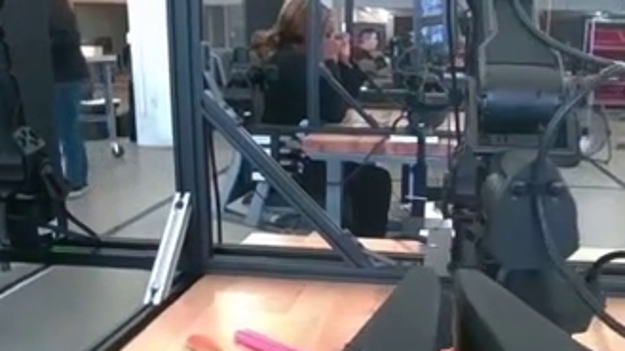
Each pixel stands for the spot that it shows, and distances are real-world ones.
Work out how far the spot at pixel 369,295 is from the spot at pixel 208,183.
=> 24.4 cm
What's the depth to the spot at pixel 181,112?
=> 75.5 cm
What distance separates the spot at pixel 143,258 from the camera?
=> 83.0 cm
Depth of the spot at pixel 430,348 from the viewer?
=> 7.2 cm
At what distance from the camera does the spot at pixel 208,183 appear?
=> 78.4 cm
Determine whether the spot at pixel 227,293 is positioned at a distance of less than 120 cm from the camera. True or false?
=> true
